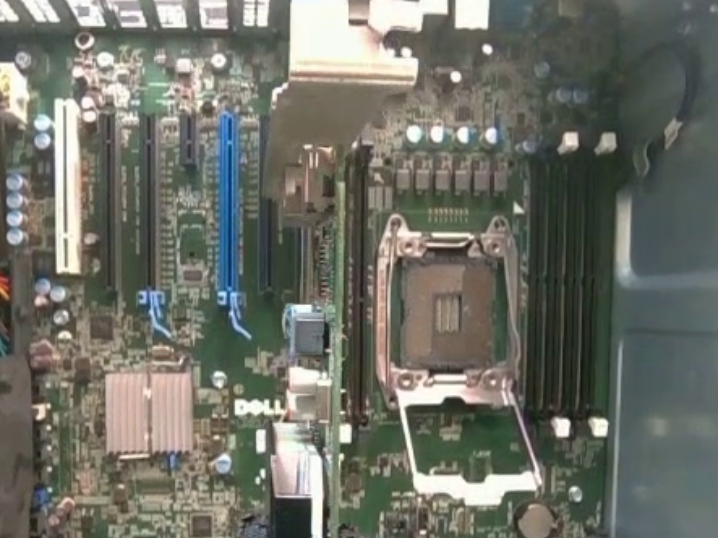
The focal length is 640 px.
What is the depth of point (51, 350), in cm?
33.3
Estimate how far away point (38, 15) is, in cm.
30.7
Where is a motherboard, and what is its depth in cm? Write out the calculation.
Pixel: (179, 308)
Edge pixels: (36, 285), (608, 285)
Span in the image = 608 - 36 = 572 px
Actual span ~ 30.3 cm
Distance = focal length * actual span / span in the image = 640 * 30.3 / 572 = 33.9 cm
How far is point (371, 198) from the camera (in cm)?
33.5
